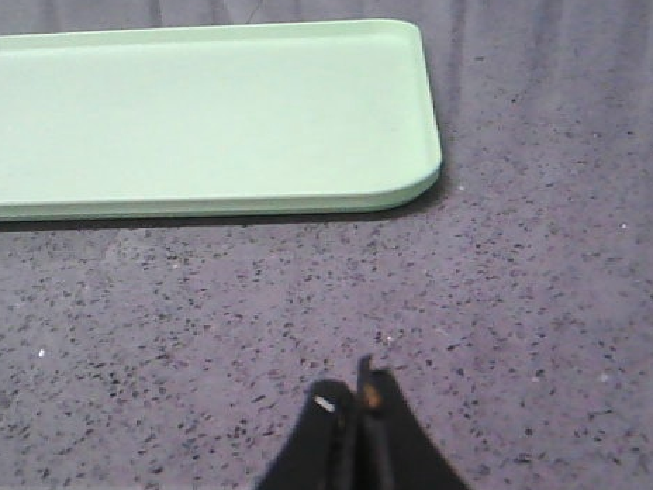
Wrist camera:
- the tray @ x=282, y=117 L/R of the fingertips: left
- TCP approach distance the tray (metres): 0.287
